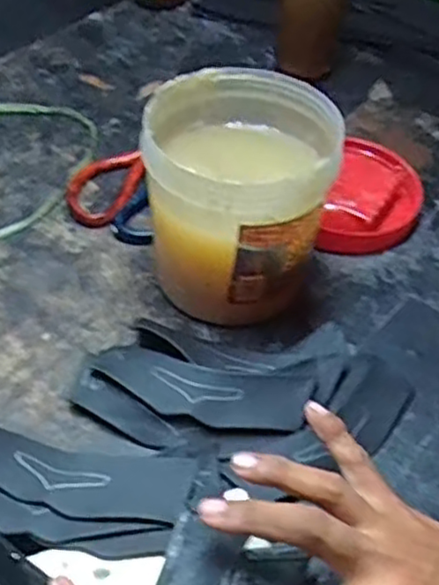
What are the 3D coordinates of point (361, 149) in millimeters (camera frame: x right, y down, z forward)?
(118, -119, 586)

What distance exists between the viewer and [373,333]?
0.478 meters

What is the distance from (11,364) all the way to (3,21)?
42.7 centimetres

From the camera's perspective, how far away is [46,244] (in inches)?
20.55

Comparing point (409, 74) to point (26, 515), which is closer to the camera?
point (26, 515)

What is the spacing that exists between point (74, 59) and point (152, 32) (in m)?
0.096

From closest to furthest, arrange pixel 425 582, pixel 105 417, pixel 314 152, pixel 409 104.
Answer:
pixel 425 582 → pixel 105 417 → pixel 314 152 → pixel 409 104

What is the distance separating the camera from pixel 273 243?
417 mm

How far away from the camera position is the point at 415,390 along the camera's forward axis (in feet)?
1.464

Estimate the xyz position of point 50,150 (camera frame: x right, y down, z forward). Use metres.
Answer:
(-0.145, -0.122, 0.596)

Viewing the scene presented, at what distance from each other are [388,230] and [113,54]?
35.3 cm

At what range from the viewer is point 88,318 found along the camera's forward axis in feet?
1.553

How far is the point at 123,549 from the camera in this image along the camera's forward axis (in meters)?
0.344

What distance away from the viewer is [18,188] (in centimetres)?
56.3

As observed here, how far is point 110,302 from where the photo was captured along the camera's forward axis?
0.487 m

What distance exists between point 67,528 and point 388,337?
25.0 centimetres

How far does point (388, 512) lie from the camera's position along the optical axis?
349 millimetres

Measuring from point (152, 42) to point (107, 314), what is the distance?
14.59 inches

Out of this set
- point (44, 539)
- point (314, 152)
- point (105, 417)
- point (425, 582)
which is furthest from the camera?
point (314, 152)

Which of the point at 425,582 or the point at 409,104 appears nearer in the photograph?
the point at 425,582

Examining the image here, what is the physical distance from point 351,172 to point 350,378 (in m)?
0.195

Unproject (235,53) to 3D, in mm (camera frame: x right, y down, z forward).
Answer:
(16, -246, 725)

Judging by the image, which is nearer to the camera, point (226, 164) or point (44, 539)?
point (44, 539)
